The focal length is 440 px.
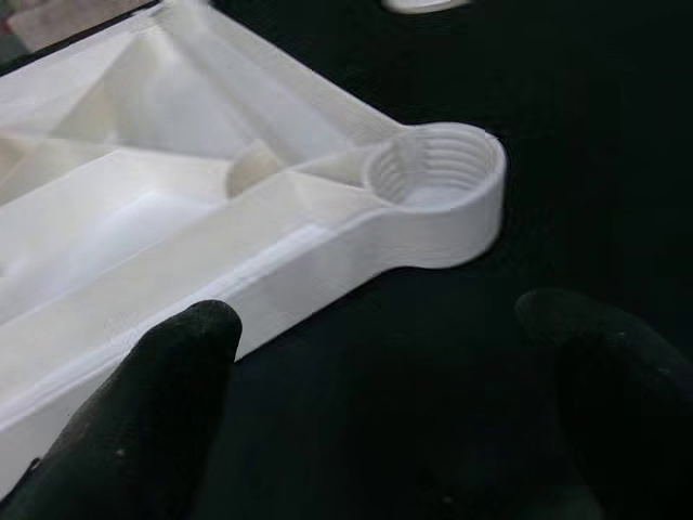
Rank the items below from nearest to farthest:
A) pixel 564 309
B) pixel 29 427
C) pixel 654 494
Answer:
pixel 654 494 → pixel 564 309 → pixel 29 427

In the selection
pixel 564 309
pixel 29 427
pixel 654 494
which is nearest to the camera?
pixel 654 494

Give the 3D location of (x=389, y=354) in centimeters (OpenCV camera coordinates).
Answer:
(1.4, 3.3, 16.0)

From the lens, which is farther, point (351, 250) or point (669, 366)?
point (351, 250)

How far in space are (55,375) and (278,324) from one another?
0.280ft

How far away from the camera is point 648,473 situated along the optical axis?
0.211ft

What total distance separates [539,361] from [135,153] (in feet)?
0.761

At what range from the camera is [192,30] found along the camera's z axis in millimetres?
391

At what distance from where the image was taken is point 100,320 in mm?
177

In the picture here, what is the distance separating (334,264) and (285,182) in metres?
0.038

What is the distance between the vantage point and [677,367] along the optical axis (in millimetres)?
64

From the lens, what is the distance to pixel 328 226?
0.539 feet

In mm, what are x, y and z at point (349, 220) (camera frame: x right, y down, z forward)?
(0, -15, 160)

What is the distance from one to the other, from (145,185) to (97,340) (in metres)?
0.104

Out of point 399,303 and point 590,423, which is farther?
point 399,303

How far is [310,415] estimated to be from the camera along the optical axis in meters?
0.150

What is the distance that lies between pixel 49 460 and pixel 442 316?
0.130 m

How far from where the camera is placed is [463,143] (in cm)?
16.9

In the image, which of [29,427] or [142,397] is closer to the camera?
[142,397]

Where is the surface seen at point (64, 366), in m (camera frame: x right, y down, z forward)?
(-0.108, 0.040, 0.170)

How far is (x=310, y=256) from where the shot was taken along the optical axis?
0.166m

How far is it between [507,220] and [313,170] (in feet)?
0.273

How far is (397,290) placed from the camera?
0.178 metres
